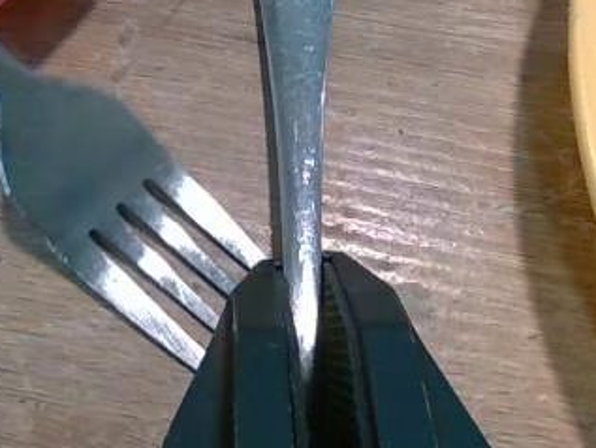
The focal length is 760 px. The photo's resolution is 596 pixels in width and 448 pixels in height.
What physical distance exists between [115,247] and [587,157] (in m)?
0.07

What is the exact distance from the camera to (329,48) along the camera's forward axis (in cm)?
11.8

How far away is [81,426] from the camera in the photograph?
0.10 meters

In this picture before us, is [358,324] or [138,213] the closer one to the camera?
[358,324]

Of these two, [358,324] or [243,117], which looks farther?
[243,117]

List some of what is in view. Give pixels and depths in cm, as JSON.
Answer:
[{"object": "fork", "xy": [53, 145], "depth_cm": 11.0}, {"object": "knife handle", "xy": [292, 25], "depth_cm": 11.8}]

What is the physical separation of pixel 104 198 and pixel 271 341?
1.59 inches

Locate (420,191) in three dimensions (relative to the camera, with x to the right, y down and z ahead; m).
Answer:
(0.019, -0.005, 0.124)

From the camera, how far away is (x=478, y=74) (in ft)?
0.43

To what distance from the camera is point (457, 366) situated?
114mm

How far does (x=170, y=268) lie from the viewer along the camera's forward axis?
0.11 m

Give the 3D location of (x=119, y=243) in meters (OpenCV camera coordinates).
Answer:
(-0.026, 0.003, 0.109)

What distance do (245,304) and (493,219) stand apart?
0.05 meters

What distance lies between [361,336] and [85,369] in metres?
0.04

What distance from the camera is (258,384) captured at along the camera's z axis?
78mm

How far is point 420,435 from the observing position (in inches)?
2.97

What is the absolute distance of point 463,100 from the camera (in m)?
0.13

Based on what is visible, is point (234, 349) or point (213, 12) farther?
point (213, 12)
